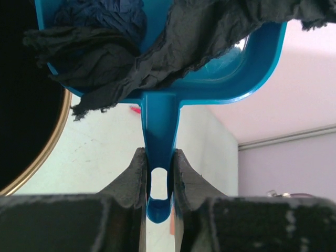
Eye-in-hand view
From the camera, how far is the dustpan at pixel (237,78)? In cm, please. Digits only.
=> 12.5
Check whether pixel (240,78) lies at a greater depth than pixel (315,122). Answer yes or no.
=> no
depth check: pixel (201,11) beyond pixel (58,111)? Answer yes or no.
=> no
